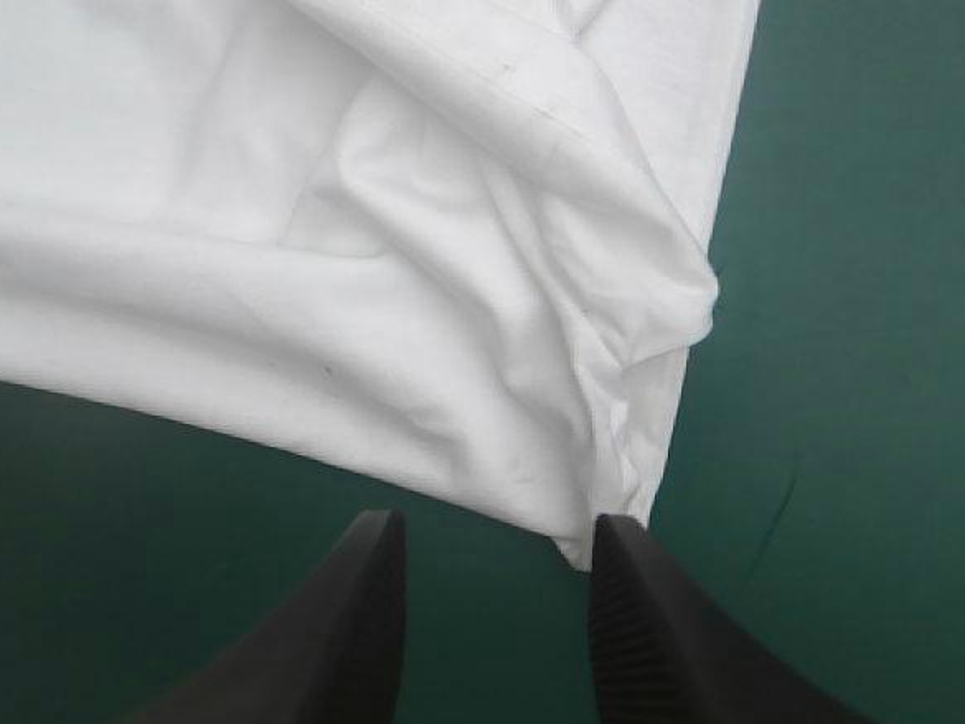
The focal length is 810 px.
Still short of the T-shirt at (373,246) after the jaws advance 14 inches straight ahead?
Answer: No
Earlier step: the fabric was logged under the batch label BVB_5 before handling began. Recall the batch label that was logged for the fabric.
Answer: BVB_5
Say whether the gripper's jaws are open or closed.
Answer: The jaws are apart, so the gripper is open.
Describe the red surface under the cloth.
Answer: The surface is green, not red.
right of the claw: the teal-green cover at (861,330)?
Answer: Yes
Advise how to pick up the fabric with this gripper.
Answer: Pinch a raised fold or the corner near the jaws and lift slowly so the cloth doesn't slip out.
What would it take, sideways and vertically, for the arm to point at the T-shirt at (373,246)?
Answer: Left: 1.4 inches and up: 0.7 inches
